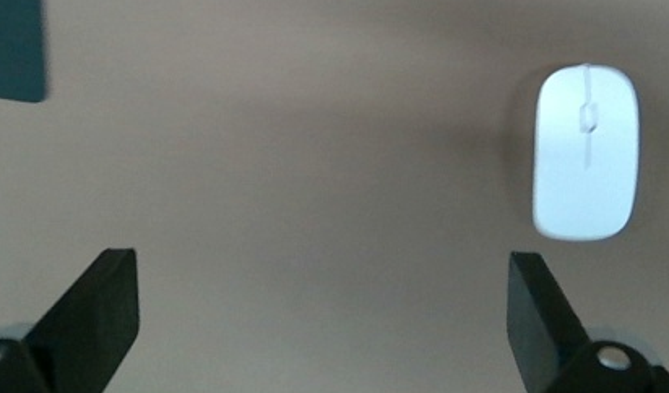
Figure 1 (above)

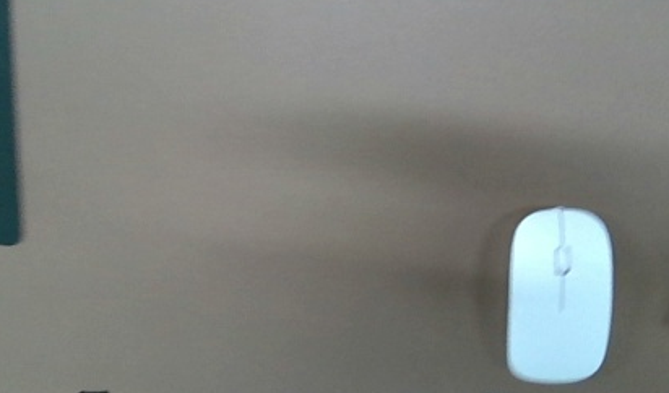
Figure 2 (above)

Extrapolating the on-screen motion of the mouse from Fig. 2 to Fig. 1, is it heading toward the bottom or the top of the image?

The top.

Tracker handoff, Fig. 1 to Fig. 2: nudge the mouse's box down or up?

Down.

